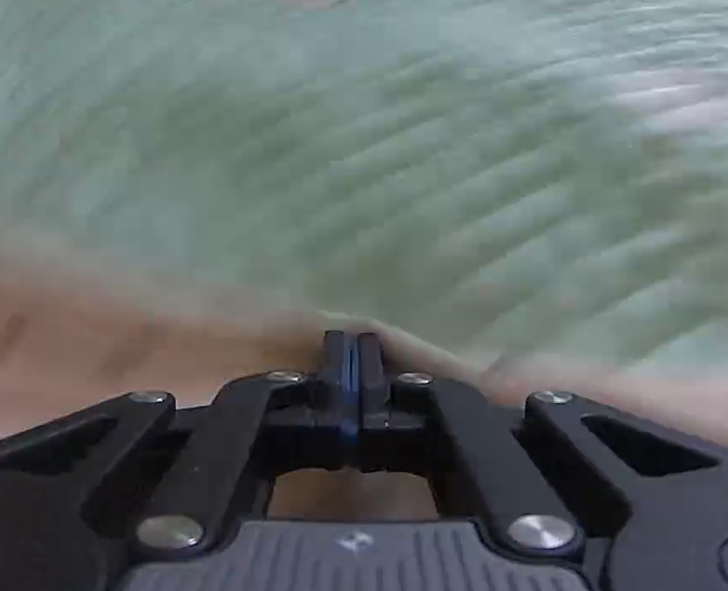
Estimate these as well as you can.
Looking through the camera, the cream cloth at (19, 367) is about 6.6 inches away.
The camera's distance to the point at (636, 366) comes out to 5.3 inches.
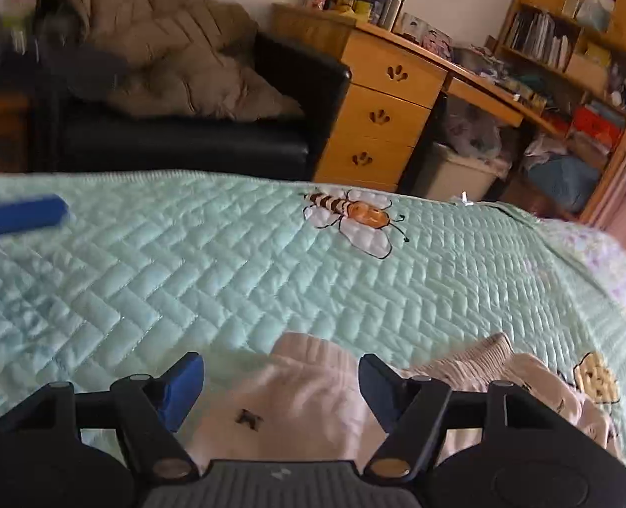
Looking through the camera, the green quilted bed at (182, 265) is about 10.1 inches away.
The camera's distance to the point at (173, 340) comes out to 8.3 inches.
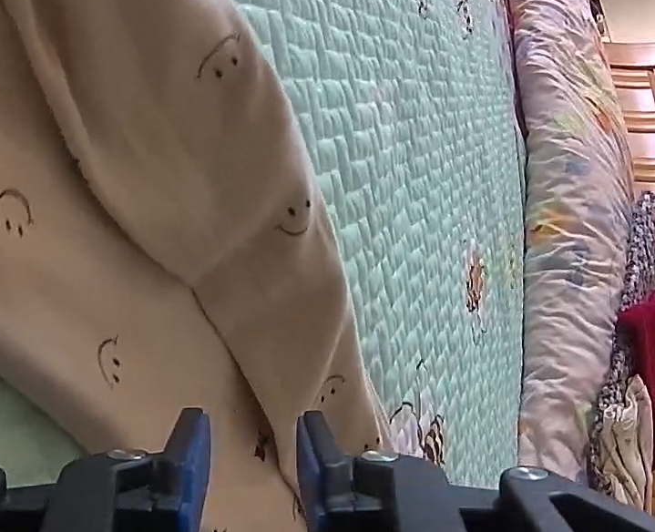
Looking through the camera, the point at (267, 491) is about 8.6 inches away.
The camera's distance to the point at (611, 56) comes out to 78.8 inches.
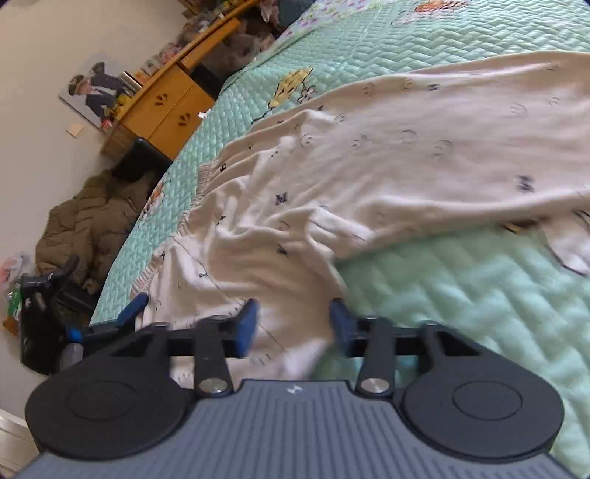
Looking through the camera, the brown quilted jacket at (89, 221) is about 38.9 inches away.
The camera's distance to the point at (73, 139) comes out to 44.3 inches.
